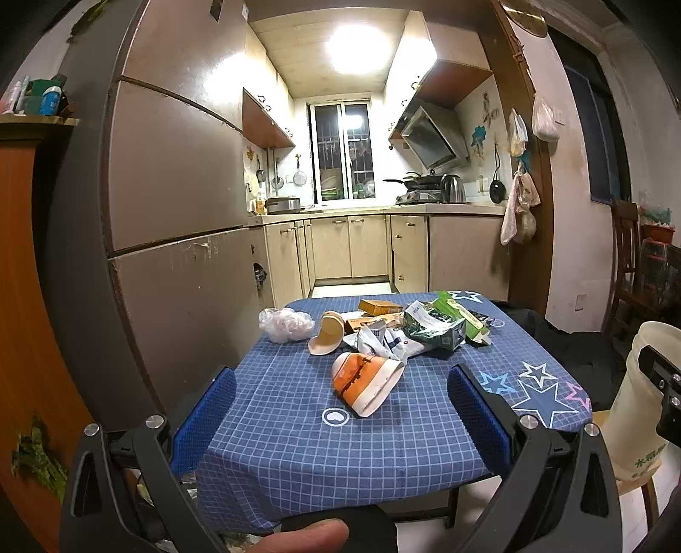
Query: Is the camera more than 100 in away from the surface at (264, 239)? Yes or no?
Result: No.
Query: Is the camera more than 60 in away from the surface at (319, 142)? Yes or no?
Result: Yes.
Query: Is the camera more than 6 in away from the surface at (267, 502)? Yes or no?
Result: Yes.
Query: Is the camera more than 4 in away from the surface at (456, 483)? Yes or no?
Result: Yes.
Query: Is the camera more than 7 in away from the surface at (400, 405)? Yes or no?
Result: Yes.
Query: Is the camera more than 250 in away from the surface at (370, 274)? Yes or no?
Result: No.
